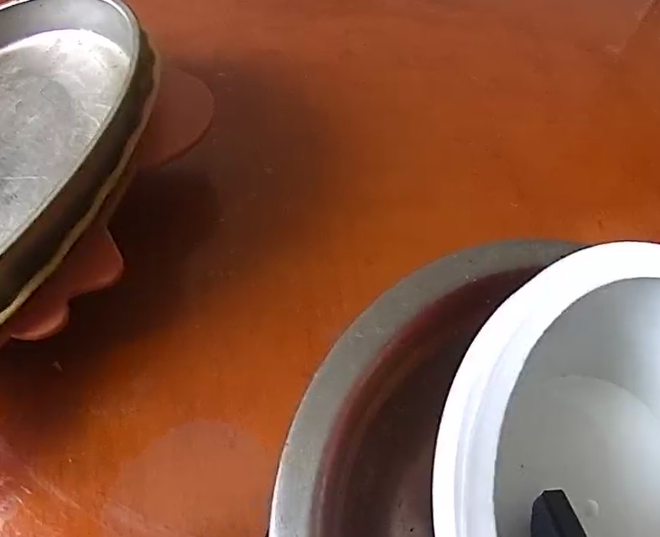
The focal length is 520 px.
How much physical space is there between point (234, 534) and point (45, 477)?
5.7cm

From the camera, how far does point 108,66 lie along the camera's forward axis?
0.156 meters

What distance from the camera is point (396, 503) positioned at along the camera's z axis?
97 mm

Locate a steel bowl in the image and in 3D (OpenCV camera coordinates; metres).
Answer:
(370, 504), at (0.007, 0.047, 0.095)

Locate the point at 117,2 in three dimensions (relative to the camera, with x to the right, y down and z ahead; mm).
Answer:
(-73, -90, 144)

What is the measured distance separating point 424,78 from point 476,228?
8.8 centimetres

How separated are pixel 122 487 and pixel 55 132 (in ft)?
0.353

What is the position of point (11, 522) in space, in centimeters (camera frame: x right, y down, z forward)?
(-9.4, 6.3, 11.2)

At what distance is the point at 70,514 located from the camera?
11.5 centimetres

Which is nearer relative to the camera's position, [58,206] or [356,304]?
[58,206]

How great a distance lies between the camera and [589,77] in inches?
10.06

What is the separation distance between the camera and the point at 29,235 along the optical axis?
4.12 inches

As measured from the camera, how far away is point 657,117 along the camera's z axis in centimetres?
24.9

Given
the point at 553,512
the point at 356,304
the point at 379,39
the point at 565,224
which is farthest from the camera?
the point at 379,39

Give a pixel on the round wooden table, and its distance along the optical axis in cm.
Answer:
[436, 102], 21.6 cm

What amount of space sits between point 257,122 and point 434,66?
0.307 ft

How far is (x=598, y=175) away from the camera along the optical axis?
8.18 inches

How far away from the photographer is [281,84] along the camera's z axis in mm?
211

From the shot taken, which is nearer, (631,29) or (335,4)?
(335,4)
